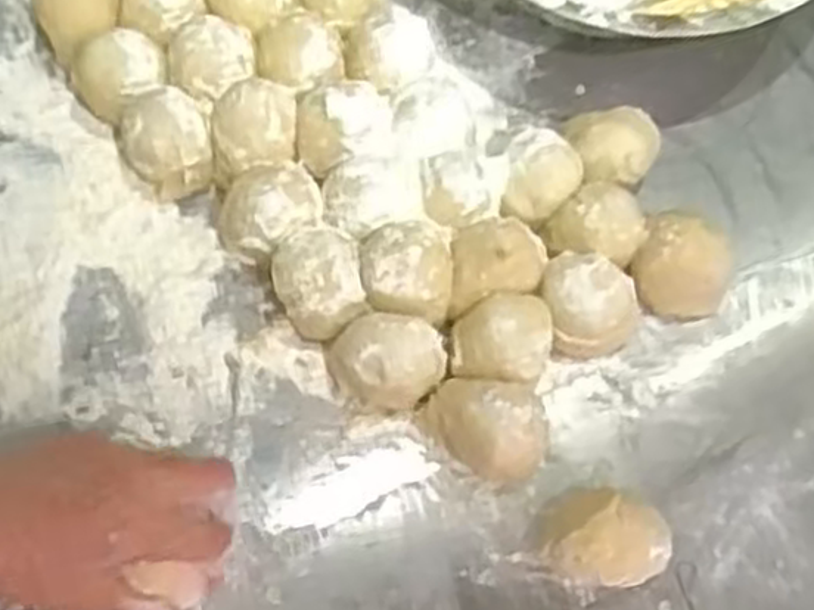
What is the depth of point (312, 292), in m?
0.56
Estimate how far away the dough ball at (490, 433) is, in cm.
56.4
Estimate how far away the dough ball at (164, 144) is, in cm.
60.7
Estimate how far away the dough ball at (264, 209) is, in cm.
59.7
